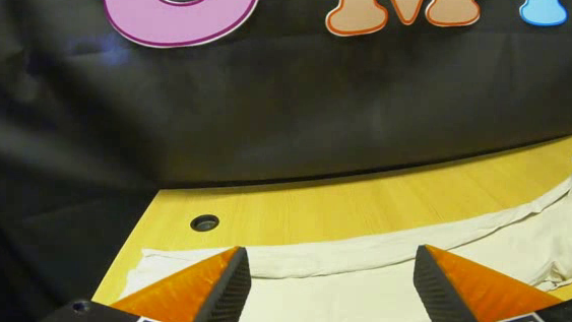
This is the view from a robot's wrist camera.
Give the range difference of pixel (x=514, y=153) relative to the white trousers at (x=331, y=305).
About 28.4 cm.
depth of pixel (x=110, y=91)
About 49.9 cm.
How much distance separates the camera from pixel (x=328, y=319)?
About 32.6 cm.
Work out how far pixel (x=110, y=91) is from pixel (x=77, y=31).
About 13.5 cm.
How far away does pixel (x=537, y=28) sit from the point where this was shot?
About 48.2 cm.
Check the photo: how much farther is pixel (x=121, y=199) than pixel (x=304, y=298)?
About 26.2 cm.
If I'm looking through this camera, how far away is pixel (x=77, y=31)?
About 42.9 cm.
